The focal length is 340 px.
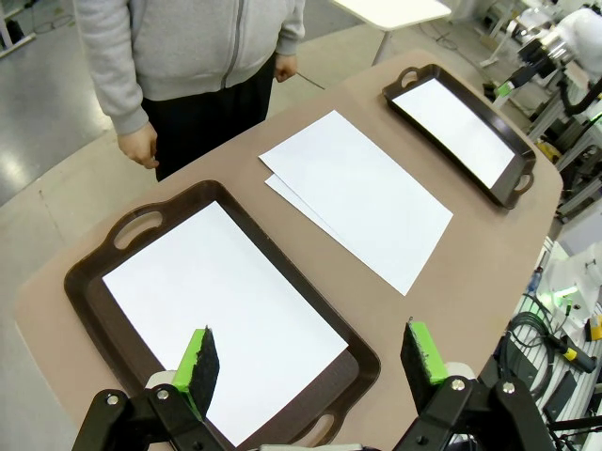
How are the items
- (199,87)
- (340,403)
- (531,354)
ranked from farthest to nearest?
(531,354), (199,87), (340,403)

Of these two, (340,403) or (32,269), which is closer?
(340,403)

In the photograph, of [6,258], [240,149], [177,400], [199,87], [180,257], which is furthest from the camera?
[6,258]

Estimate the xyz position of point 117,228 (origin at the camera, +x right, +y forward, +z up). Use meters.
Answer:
(-0.266, 0.447, 0.002)

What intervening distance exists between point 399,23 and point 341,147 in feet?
2.28

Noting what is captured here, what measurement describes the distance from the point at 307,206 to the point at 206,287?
208mm

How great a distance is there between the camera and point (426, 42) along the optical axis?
2556 mm

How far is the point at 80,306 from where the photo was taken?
0.40 m

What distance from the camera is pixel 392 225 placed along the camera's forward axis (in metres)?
0.57

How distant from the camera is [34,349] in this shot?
1.208ft

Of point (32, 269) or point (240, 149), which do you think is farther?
point (32, 269)

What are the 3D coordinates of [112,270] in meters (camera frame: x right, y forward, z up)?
(-0.271, 0.439, -0.058)

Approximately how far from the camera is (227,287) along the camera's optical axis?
46.4 cm

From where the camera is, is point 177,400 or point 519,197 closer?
point 177,400

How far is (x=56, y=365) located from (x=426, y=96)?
3.042 ft

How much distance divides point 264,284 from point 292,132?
11.78 inches

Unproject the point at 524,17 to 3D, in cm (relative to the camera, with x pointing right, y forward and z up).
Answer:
(131.9, 138.5, 125.0)

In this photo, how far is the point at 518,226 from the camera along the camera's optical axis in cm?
63.8

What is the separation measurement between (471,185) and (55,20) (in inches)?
132.83

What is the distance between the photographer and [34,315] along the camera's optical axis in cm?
38.8

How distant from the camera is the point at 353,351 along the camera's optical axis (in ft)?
1.49

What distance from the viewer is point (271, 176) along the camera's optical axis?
1.859ft

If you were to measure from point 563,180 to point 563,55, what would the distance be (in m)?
1.84
